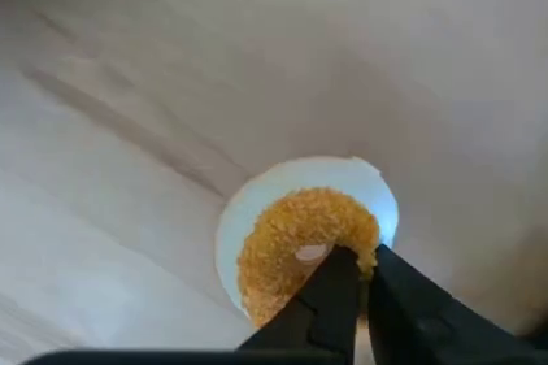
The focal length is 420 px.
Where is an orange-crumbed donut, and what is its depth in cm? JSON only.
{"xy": [317, 216], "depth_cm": 9.9}
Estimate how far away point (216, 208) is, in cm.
14.2
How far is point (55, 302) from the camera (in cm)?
15.5
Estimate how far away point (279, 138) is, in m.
0.13
